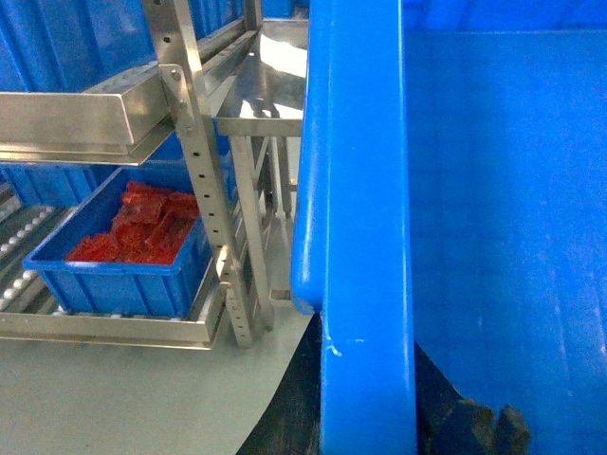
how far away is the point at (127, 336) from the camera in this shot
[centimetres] 90.9 cm from the camera.
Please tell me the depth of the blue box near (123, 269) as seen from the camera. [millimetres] 819 mm from the camera.
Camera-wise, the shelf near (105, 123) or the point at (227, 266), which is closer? The shelf near (105, 123) is in front.
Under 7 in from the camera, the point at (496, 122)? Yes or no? no
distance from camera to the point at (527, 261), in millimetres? Looks like 226 mm.
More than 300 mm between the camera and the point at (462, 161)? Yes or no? no
